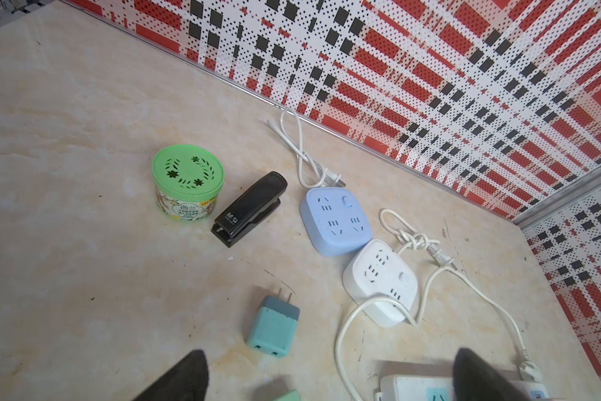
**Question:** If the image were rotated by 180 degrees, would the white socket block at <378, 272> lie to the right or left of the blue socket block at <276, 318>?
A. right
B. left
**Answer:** B

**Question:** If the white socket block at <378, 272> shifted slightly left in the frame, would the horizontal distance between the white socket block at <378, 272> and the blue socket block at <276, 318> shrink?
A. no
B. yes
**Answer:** B

